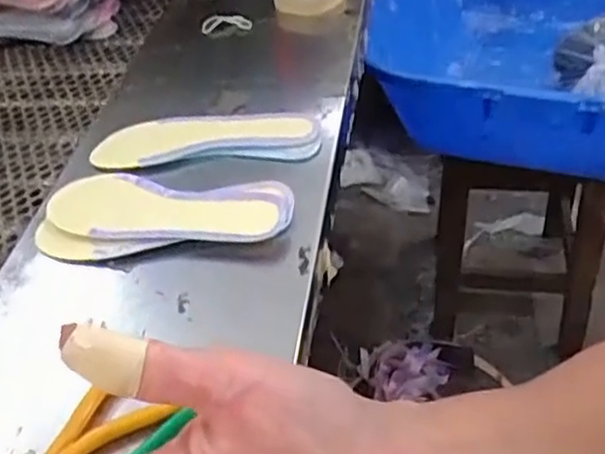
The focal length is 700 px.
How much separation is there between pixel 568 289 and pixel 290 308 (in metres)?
0.826

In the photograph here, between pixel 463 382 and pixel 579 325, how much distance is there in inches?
9.13

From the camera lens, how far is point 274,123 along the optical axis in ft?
1.976

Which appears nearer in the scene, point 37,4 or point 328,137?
point 328,137

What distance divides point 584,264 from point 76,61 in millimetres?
831

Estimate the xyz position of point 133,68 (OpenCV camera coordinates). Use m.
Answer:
(-0.166, -0.156, 0.706)

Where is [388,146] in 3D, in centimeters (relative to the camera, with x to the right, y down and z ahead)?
(21.4, -19.8, 172.5)

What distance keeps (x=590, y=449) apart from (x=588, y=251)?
0.935 m

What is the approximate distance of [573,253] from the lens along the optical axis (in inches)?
45.66

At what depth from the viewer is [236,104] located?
65.9 cm

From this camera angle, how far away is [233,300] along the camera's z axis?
0.490 meters

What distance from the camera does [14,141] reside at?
27.88 inches

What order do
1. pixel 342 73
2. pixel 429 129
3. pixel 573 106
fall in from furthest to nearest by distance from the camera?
pixel 429 129 > pixel 573 106 > pixel 342 73

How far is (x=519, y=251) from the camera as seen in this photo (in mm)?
1463

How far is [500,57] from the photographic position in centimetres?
116.8

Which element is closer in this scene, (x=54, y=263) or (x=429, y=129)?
(x=54, y=263)

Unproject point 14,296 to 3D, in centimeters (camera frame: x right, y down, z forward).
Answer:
(-20.2, 4.9, 50.4)

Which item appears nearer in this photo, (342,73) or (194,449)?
(194,449)

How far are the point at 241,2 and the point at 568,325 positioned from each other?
0.811 m

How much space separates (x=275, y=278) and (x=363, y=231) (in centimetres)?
102.1

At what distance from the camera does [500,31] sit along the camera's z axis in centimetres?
119.9

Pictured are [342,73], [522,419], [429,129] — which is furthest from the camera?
[429,129]

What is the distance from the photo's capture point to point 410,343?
1279 millimetres
